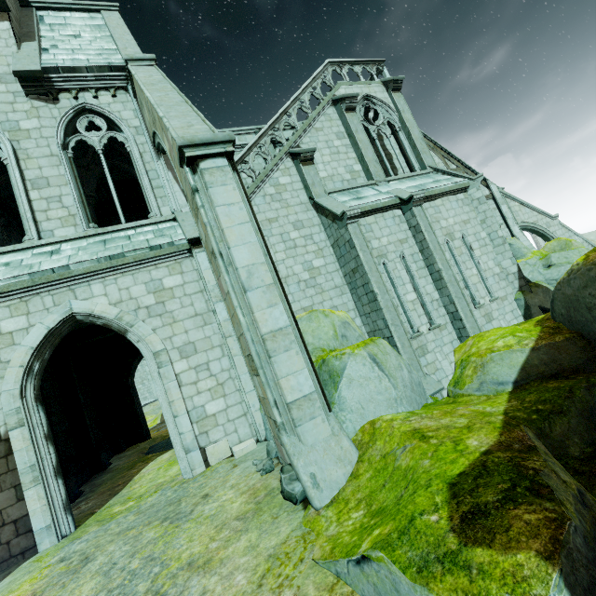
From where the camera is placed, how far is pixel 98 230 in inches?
339

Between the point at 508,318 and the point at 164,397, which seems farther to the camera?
the point at 508,318

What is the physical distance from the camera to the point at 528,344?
5297mm

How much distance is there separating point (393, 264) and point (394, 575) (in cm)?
1023

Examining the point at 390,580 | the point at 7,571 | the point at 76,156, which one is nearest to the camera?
the point at 390,580

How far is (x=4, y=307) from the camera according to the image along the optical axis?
711cm

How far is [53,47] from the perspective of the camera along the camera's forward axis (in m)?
10.3

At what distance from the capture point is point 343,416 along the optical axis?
5.08 metres

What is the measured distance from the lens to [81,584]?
4359 mm

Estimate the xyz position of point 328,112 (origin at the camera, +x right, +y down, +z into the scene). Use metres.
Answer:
(1.38, -8.46, 13.57)

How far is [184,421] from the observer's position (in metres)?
7.60

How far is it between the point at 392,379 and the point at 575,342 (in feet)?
9.75

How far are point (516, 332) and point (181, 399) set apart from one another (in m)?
7.78

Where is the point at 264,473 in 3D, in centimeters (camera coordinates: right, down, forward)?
(-65, 334, 566)

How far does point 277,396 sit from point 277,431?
0.54 meters

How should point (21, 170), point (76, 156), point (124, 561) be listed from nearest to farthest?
point (124, 561) → point (21, 170) → point (76, 156)

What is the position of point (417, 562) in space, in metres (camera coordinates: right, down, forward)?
(0.83, 1.84, 2.07)

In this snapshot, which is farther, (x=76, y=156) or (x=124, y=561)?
(x=76, y=156)

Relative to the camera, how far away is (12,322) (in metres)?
7.08

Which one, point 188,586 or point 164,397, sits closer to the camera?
point 188,586

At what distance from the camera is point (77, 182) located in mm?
8984

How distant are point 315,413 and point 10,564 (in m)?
7.37

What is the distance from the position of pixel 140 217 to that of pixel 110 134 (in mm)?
8840
